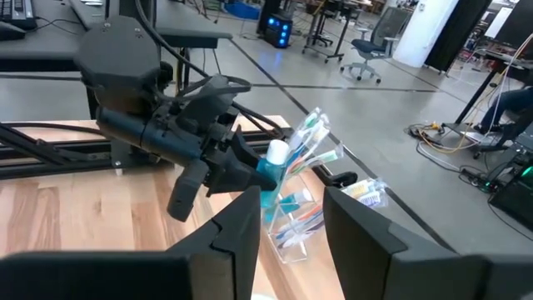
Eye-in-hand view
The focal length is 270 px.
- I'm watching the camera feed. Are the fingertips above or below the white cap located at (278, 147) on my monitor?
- Below
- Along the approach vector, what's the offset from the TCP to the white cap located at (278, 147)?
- 19.3 cm
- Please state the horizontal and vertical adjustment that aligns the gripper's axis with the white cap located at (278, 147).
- Right by 0.2 cm / down by 4.8 cm
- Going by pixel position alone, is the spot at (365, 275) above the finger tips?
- No
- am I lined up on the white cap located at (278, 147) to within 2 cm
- No
